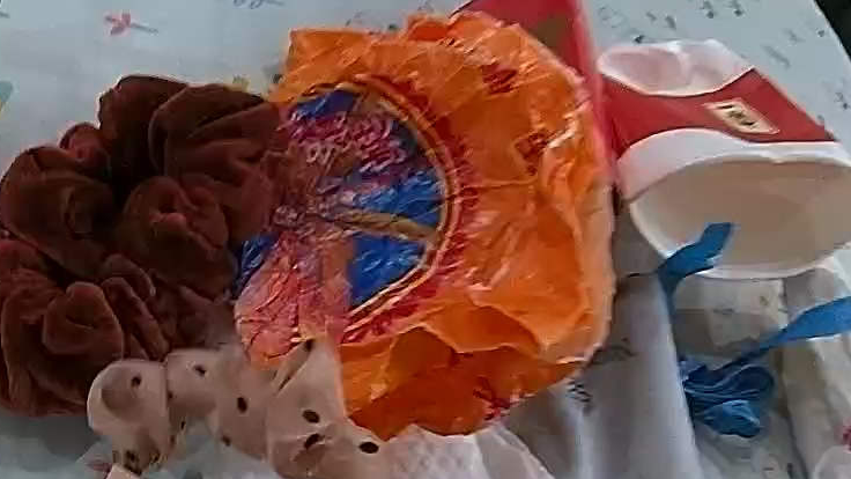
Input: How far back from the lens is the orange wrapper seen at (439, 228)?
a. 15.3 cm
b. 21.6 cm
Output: a. 15.3 cm
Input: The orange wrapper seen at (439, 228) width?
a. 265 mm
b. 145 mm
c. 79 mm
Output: c. 79 mm
